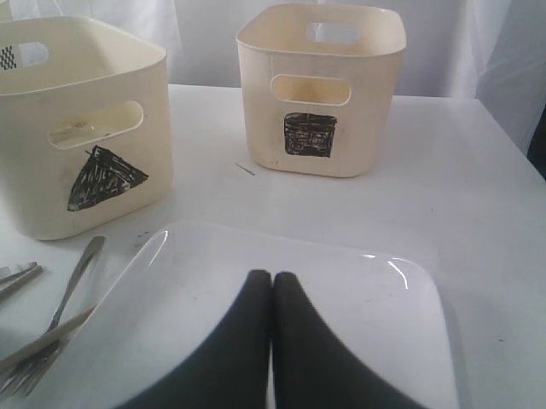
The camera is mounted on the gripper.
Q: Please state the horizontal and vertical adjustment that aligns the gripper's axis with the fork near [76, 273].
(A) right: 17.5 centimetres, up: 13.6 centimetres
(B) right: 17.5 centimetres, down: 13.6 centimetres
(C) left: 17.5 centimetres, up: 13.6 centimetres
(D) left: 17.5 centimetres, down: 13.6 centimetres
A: D
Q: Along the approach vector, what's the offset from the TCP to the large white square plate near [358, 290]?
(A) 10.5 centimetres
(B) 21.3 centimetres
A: B
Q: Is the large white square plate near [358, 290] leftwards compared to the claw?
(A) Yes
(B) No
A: B
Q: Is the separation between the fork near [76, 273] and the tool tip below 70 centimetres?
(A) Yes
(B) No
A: A
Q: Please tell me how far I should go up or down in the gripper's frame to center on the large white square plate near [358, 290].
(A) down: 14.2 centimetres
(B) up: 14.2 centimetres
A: A
